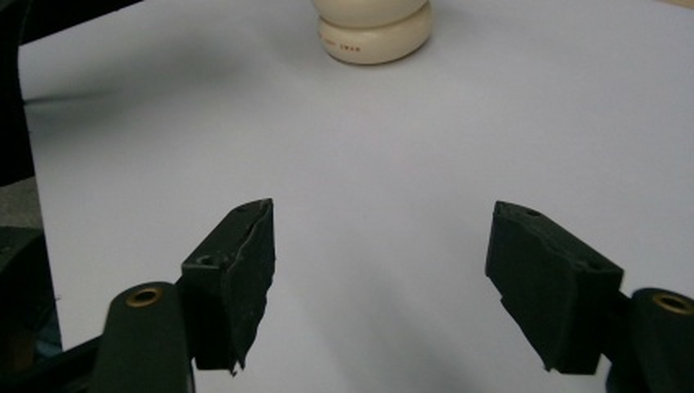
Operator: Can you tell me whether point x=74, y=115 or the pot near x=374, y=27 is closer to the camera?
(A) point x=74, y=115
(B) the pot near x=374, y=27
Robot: (B) the pot near x=374, y=27
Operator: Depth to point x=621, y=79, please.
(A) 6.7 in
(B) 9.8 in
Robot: (B) 9.8 in
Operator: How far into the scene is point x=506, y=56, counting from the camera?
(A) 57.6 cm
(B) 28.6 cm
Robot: (B) 28.6 cm
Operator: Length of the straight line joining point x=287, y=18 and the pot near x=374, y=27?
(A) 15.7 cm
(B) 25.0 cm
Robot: (A) 15.7 cm
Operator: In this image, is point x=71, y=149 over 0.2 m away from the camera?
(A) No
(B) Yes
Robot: (B) Yes
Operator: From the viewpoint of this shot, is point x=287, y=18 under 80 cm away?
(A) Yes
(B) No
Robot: (A) Yes
